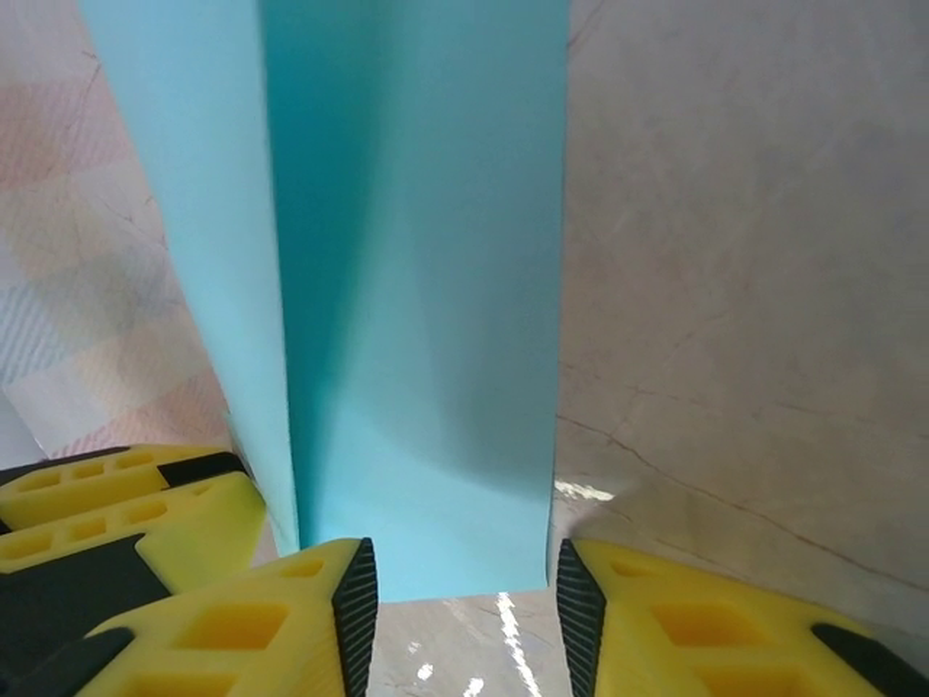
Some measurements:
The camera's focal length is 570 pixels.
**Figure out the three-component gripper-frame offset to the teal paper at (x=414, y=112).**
0.007 m left, 0.068 m up, 0.006 m forward

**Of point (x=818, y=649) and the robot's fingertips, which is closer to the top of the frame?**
the robot's fingertips

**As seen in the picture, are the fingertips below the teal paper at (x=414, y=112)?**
yes

